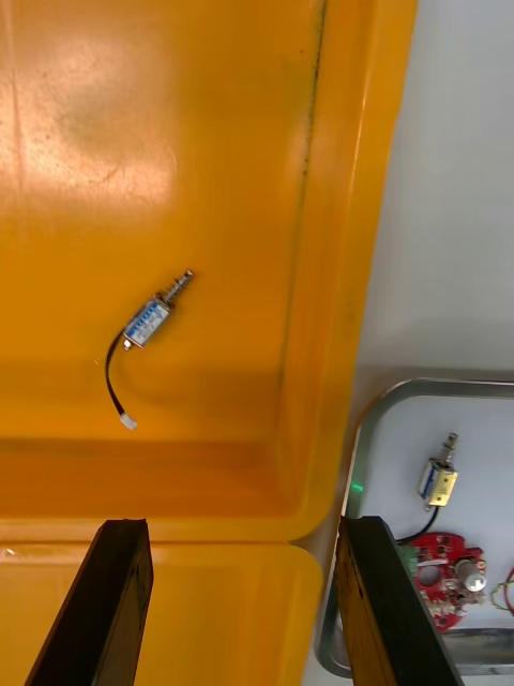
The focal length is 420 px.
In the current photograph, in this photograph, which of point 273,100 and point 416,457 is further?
point 416,457

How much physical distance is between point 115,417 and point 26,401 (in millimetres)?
55

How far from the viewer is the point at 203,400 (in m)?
0.271

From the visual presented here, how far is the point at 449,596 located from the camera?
12.98 inches

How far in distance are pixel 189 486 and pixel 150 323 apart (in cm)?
9.7

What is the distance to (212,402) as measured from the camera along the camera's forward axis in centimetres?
27.2

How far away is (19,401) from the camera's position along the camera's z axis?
0.260 m

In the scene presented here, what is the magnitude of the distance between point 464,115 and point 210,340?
0.639ft

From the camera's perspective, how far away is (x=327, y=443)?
0.696 feet

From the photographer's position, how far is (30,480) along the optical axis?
0.779ft

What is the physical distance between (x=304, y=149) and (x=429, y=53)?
84mm

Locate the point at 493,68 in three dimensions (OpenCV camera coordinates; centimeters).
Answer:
(13.6, -14.6, 22.9)

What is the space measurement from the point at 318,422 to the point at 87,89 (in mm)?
205

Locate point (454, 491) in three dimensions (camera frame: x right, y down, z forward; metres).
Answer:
(0.155, 0.118, 0.311)

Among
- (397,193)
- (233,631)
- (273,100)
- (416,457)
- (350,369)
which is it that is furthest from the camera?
(233,631)

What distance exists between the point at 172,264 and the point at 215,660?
32.8cm

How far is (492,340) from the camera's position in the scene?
27.9 centimetres

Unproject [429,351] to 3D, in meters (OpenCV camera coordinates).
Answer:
(0.121, 0.012, 0.277)

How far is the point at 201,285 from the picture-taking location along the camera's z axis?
248 millimetres

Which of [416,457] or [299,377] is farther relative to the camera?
[416,457]

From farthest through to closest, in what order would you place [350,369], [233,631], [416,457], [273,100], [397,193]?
[233,631] → [416,457] → [397,193] → [273,100] → [350,369]

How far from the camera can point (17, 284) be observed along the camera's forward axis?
0.782 ft

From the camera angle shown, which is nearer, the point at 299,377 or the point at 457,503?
the point at 299,377
